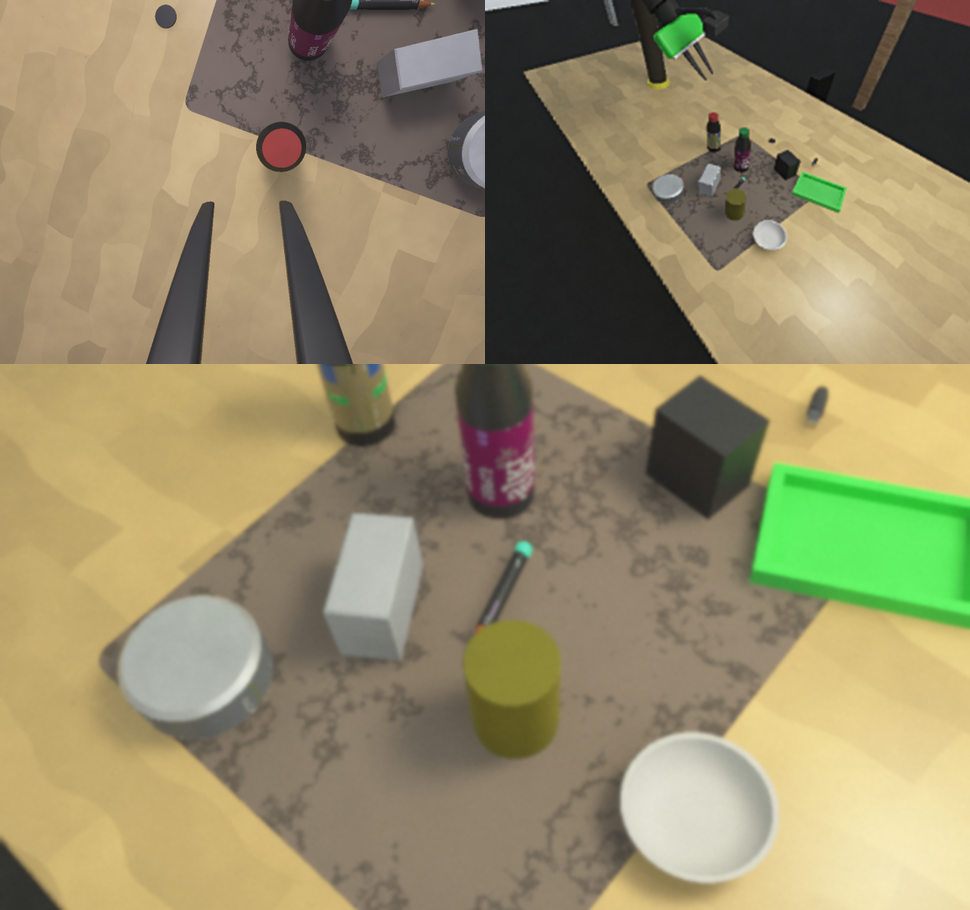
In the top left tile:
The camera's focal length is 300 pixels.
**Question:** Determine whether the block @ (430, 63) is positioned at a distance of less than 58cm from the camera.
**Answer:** Yep

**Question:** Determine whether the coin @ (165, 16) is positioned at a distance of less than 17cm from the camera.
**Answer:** Nope

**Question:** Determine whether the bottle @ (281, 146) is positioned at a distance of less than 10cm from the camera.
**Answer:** Nope

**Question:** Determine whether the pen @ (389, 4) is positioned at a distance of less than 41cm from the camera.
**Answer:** Yep

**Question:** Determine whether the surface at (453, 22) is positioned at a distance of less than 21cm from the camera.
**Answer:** Nope

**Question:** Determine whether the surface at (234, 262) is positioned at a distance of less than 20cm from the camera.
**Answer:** Nope

